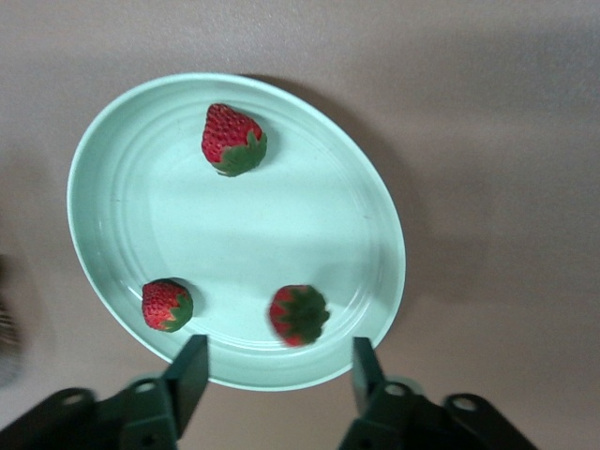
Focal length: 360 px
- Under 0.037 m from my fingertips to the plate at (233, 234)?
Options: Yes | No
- No
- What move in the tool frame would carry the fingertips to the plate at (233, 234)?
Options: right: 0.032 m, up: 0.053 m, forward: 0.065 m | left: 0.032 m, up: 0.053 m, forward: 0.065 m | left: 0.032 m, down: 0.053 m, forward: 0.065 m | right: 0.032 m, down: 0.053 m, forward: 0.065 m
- left: 0.032 m, up: 0.053 m, forward: 0.065 m
